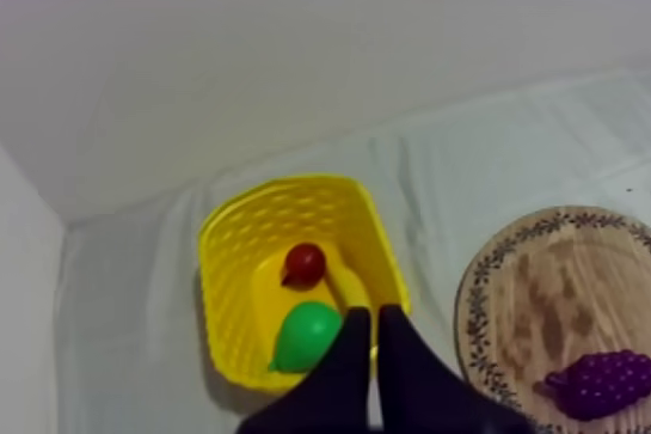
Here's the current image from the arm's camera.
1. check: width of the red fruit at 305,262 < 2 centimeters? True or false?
False.
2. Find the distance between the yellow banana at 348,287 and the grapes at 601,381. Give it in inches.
Approx. 11.9 inches.
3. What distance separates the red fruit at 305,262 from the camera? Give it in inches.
Approx. 20.8 inches.
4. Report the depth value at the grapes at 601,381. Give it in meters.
Approx. 0.403 meters.
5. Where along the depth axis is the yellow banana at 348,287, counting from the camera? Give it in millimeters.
Approx. 531 millimeters.
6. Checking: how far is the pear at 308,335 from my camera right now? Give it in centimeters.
Approx. 44.8 centimeters.
